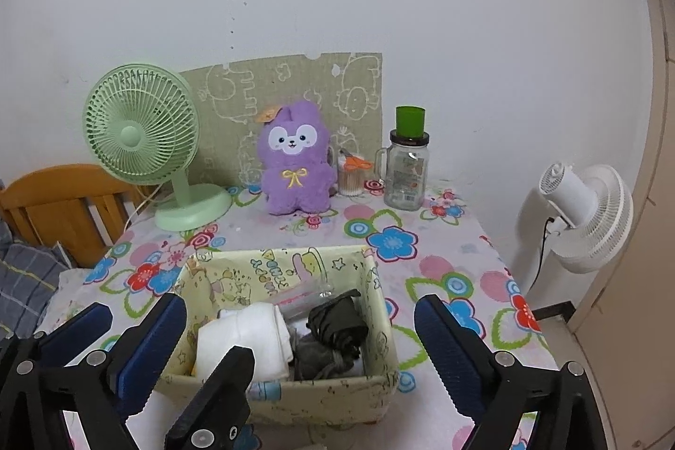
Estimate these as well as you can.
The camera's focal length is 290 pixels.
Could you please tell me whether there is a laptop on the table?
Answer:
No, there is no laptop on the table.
Need the closer of the dark rolled cloth located at (340, 327) and the purple plush toy located at (295, 162) to the camera.
Answer:
the dark rolled cloth
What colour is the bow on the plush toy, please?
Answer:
The bow on the plush toy is yellow.
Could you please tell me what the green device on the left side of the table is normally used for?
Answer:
It is a fan, normally used to blow air and keep people cool.
Tell me if the purple plush toy located at (295, 162) would slide into a 200 millimetres opening without touching the sides.
Answer:
yes
distance from camera to the green desk fan located at (147, 143)?
Answer:
394 millimetres
